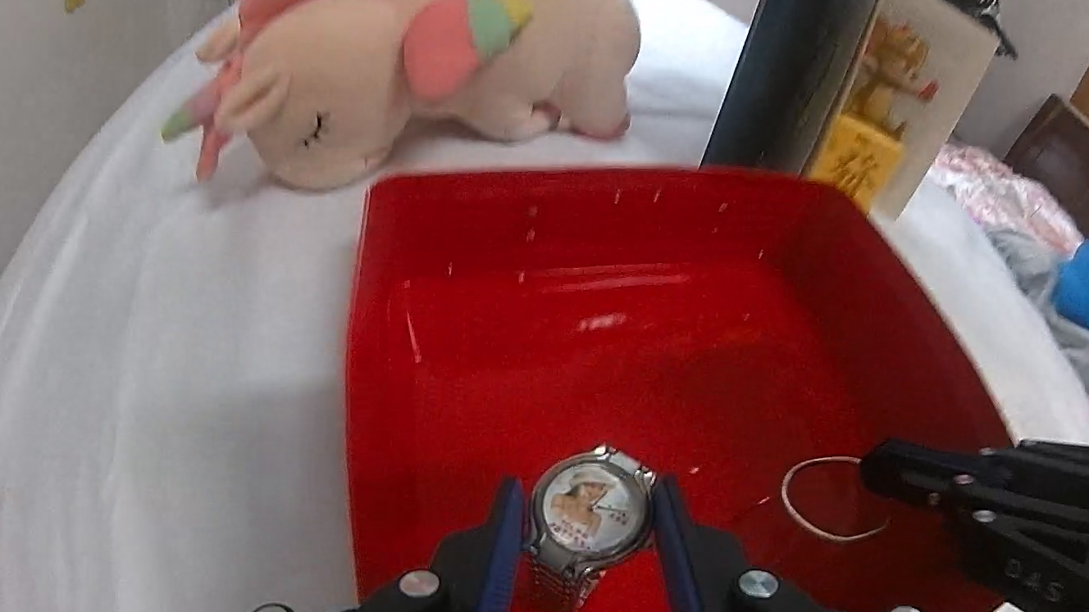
Horizontally in the image, the plush toy is, relative to the red tray at (730, 328), to the left.
the on-screen vertical direction for getting the plush toy to the red tray at (730, 328) is down
Pushing the silver watch to the red tray at (730, 328) moves it, in depth from the camera, farther
The vertical direction in the picture that takes the silver watch to the plush toy is up.
versus the plush toy, the silver watch in camera depth: closer
